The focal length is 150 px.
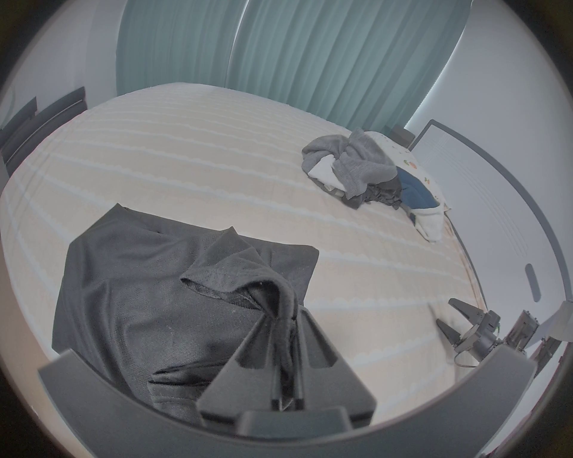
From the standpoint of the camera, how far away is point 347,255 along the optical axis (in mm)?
244

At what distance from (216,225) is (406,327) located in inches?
13.51

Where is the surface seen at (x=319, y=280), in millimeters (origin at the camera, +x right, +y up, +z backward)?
(45, -69, -202)

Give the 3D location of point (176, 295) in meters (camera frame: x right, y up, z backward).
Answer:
(-0.105, -0.063, -0.122)

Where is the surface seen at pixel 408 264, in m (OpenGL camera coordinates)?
(0.273, -0.079, -0.285)

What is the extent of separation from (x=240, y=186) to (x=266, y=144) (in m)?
0.206

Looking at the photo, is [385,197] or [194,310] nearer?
[194,310]

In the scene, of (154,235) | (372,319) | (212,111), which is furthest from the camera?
(212,111)

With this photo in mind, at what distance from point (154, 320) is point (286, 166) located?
14.06 inches

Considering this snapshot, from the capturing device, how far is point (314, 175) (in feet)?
1.074

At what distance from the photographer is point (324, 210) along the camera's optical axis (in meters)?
0.291

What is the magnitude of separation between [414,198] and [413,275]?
0.847 ft

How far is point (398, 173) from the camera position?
1.318 ft

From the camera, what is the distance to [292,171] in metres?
0.340

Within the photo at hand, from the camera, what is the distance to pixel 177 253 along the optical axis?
142 millimetres

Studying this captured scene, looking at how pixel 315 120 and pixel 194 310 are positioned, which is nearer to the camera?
pixel 194 310

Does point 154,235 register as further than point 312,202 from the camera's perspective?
No

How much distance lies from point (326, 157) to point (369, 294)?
0.302 meters

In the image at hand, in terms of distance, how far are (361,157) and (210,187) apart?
317mm

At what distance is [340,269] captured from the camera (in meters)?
0.222

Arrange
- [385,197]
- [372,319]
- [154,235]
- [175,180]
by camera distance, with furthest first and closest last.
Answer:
[385,197]
[175,180]
[372,319]
[154,235]

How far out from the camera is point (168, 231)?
6.41 inches

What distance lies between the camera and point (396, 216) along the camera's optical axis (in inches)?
15.58
